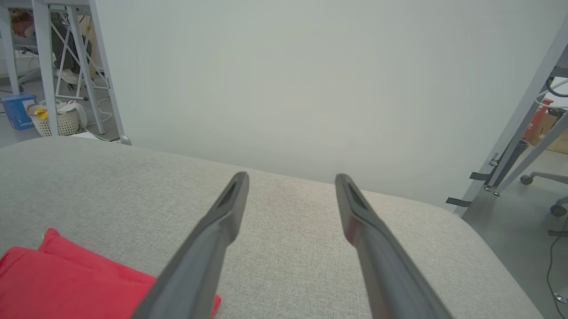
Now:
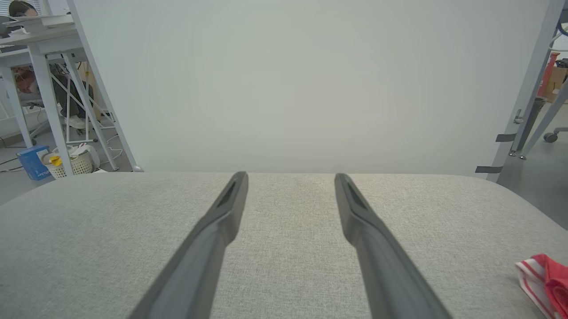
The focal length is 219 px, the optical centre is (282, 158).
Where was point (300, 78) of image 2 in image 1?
[301, 83]
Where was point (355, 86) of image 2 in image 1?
[351, 102]
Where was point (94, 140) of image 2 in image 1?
[84, 98]
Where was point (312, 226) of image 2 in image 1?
[282, 230]
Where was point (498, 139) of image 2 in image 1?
[472, 176]
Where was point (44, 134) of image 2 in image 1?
[33, 82]
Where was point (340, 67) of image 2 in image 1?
[340, 81]
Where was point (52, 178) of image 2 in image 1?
[35, 131]
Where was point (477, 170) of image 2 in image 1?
[448, 201]
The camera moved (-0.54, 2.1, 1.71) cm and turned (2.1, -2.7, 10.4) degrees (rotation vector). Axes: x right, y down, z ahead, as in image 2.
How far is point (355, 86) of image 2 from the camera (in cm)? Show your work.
Same point in image 1: (351, 102)
Lens distortion: small
Without the rotation = (351, 102) rotated by (-2.1, 2.7, -10.4) degrees = (351, 97)
Parallax in y = 97 − 86 = 11 px
Pixels from centre = 97 − 158 = -61 px
Depth = (focal length × move down − pixels from centre × move ahead) ÷ parallax = (219 × 2.1 − (-61) × 1.71) ÷ 11 = (459.9 − (-104.31)) ÷ 11 = 564.21 ÷ 11 = 51.3 cm
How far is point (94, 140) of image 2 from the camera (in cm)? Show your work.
Same point in image 1: (84, 98)
Lens distortion: too large to triangulate
Depth ≈ 177.5 cm
